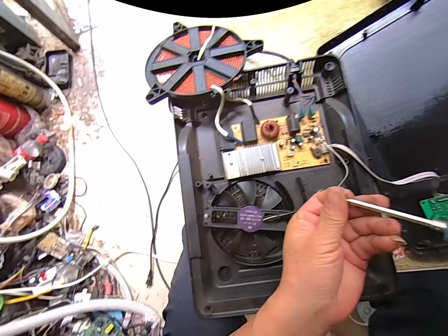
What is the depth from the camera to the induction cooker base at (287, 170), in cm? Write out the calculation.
Edge pixels: (211, 90), (256, 310)
Real size parallel to the image plane ≈ 35.6 cm
Size in the image = sqrt((256 - 211)^2 + (310 - 90)^2) = 225 px
Focal length ≈ 200 px
Distance = focal length * real size / size in the image = 200 * 35.6 / 225 = 31.6 cm
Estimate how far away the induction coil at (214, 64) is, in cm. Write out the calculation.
Edge pixels: (145, 70), (263, 46)
Real size parallel to the image plane ≈ 19.7 cm
Size in the image = sqrt((263 - 145)^2 + (70 - 46)^2) = 120 px
Distance = focal length * real size / size in the image = 200 * 19.7 / 120 = 32.8 cm
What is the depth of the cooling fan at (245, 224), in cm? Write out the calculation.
Edge pixels: (204, 214), (292, 213)
Real size parallel to the image plane ≈ 13.7 cm
Size in the image = sqrt((292 - 204)^2 + (214 - 213)^2) = 88 px
Distance = focal length * real size / size in the image = 200 * 13.7 / 88 = 31.1 cm
